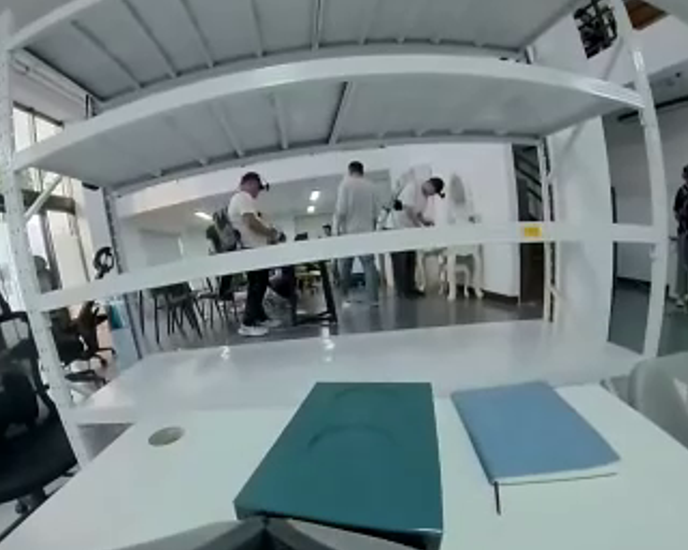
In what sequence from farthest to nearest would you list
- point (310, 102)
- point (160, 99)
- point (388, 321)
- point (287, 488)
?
point (388, 321)
point (310, 102)
point (160, 99)
point (287, 488)

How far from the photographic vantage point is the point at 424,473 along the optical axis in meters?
0.22

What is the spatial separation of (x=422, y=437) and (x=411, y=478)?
58 mm

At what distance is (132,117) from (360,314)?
10.118ft

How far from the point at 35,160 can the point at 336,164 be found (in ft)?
21.17

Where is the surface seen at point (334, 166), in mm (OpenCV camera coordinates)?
(-154, -2207, 6768)

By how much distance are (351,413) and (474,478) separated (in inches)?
5.82

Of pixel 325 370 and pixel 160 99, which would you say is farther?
pixel 325 370

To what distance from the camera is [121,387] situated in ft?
2.83

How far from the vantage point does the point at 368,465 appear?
0.23 m

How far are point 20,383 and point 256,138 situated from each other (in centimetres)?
148.2

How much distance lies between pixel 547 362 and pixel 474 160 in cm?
330.9

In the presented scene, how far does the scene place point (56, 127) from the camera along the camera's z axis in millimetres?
4637

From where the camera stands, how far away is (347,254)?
0.77 metres

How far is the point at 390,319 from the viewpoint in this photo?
3.26 m

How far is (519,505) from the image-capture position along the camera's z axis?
0.805ft

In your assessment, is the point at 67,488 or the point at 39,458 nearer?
the point at 67,488

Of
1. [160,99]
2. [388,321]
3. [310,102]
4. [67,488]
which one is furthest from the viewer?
[388,321]

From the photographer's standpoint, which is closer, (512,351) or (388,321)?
(512,351)

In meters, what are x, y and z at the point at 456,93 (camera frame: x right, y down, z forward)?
(0.331, -0.523, 0.926)

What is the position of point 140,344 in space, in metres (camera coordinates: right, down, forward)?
(-0.893, 0.277, 1.224)

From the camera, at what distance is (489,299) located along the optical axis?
149.92 inches

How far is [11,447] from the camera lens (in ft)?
2.52
